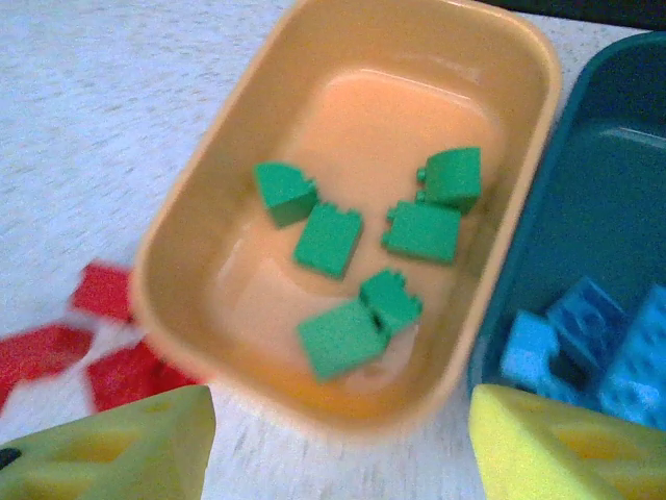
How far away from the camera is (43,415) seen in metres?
0.247

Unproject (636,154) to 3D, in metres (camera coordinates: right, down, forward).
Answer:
(0.192, -0.063, 0.256)

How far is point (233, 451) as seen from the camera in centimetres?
22.9

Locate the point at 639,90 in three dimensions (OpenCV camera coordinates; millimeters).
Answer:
(177, -95, 234)

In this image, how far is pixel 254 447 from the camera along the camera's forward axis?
229mm

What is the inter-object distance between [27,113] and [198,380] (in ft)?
0.885

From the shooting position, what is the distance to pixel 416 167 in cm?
26.7

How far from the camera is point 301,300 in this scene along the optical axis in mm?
249

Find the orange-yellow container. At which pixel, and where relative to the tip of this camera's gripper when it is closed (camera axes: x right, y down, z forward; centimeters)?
(207, 207), offset (-7.4, -6.1, 14.0)

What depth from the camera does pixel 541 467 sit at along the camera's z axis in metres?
0.063

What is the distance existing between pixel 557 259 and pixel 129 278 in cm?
25.1

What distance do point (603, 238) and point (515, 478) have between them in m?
0.219

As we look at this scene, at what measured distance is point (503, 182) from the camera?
9.15 inches

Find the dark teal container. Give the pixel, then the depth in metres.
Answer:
(583,188), 0.252 metres

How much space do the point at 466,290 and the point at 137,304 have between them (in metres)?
0.161

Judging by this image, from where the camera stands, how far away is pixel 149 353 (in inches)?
9.04

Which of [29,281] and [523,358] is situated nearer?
[523,358]

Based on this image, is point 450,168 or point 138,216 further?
point 138,216
